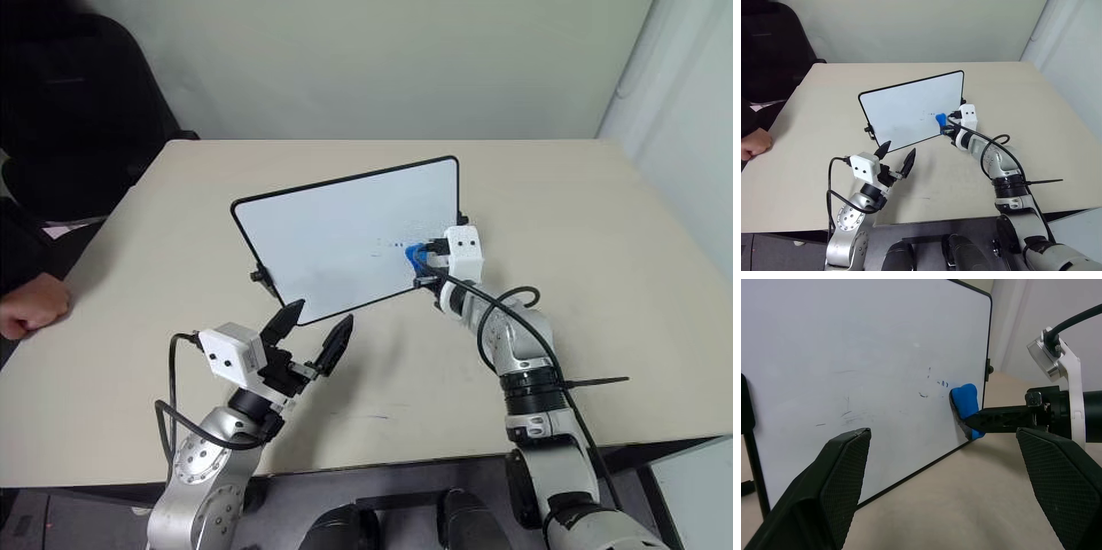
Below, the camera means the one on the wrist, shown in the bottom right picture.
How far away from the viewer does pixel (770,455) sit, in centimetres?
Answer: 13.2
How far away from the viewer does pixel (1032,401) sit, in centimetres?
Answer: 19.7
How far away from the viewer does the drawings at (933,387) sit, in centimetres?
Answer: 23.8
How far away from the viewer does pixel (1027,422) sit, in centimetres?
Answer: 21.2
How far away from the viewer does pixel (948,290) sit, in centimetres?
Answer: 22.5
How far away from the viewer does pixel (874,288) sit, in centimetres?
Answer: 16.3
